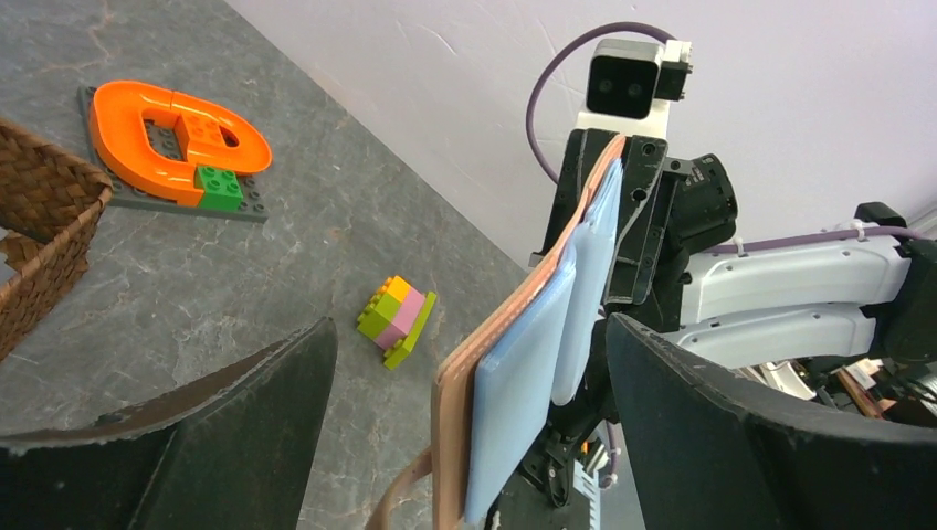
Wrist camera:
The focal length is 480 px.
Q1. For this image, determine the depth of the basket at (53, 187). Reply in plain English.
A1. About 27.7 cm from the camera.

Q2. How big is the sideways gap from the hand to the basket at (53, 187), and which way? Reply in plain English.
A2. From here, 24.5 cm left.

